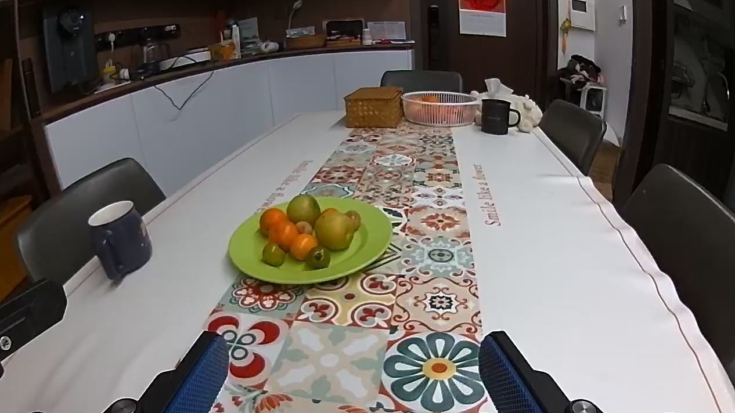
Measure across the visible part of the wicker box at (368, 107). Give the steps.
Physical span ≈ 17.1 cm
Edges: (345, 107), (402, 107)
Span in the image = 402 − 345 = 57 px
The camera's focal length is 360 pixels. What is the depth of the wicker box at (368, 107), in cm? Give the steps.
Distance = focal length × physical span ÷ span in the image = 360 × 17.1 ÷ 57 = 108.0 cm
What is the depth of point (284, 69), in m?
2.03
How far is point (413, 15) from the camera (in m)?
1.96
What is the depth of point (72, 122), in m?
0.81
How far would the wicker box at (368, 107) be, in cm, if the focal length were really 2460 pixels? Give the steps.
Distance = focal length × physical span ÷ span in the image = 2460 × 17.1 ÷ 57 = 738.0 cm
